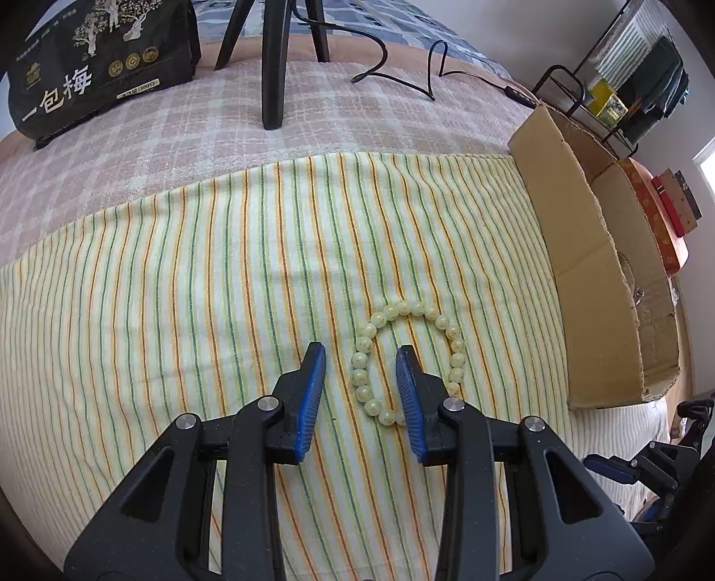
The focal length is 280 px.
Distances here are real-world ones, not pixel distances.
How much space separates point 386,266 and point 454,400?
0.257 feet

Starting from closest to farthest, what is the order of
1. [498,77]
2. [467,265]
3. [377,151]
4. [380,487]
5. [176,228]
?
1. [380,487]
2. [176,228]
3. [467,265]
4. [377,151]
5. [498,77]

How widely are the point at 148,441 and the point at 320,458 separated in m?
0.081

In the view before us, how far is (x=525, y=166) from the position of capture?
0.653ft

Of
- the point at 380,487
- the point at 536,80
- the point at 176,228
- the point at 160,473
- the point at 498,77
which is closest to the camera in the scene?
the point at 160,473

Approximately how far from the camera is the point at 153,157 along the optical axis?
0.438 ft

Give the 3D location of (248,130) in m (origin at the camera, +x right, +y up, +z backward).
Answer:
(-0.078, 0.106, -0.161)

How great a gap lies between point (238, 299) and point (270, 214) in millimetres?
47

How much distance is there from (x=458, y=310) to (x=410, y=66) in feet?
0.971

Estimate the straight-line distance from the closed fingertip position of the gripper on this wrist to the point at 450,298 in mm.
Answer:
57

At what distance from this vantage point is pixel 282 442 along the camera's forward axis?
0.208 ft

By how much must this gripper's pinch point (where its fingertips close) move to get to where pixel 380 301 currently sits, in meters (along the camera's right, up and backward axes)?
(0.011, 0.025, -0.002)

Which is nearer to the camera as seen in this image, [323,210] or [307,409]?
[307,409]

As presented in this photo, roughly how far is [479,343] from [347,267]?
81mm

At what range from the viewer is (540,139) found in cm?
17.3

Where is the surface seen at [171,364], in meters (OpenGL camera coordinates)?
(-0.084, -0.037, -0.098)

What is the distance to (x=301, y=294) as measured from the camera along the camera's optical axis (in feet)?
0.409

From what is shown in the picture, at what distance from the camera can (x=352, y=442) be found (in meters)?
0.106

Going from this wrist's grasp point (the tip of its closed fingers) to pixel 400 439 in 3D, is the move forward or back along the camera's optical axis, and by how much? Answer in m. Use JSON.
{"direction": "back", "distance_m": 0.020}

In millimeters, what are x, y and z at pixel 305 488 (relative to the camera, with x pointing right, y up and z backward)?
(-23, -89, -93)

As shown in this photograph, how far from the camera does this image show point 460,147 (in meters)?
0.203

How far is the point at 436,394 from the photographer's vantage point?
8.5cm

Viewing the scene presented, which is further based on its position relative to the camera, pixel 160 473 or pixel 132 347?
pixel 132 347

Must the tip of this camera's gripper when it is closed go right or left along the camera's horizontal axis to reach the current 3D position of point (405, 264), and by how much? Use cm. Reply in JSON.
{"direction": "right", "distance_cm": 2.4}

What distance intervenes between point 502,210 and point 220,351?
200 mm

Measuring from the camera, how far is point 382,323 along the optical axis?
128 millimetres
